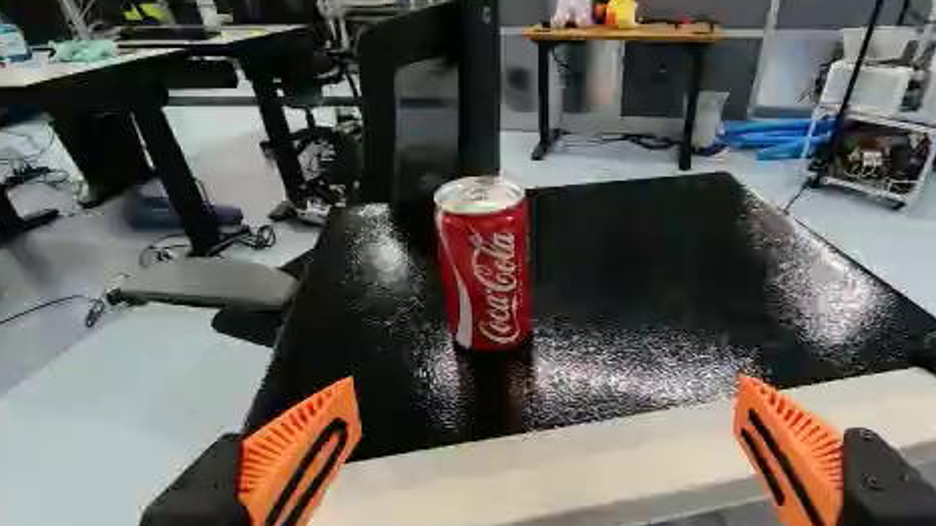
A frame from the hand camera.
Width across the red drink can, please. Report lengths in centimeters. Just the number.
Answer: 5.5
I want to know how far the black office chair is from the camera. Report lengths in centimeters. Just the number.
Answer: 67.1
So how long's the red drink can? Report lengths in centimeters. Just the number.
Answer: 11.3
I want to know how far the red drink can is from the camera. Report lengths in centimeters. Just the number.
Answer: 28.6
